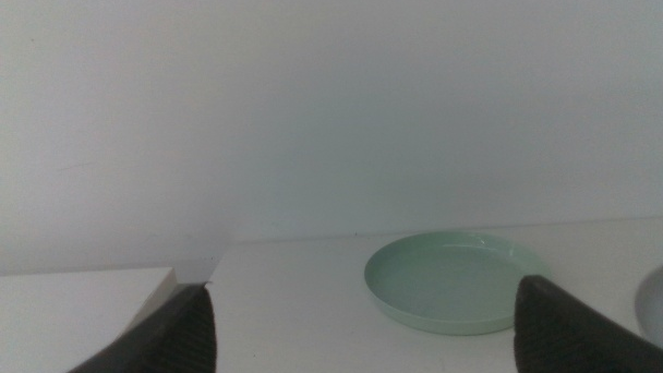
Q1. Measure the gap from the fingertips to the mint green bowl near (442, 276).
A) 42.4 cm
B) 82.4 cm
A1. A)

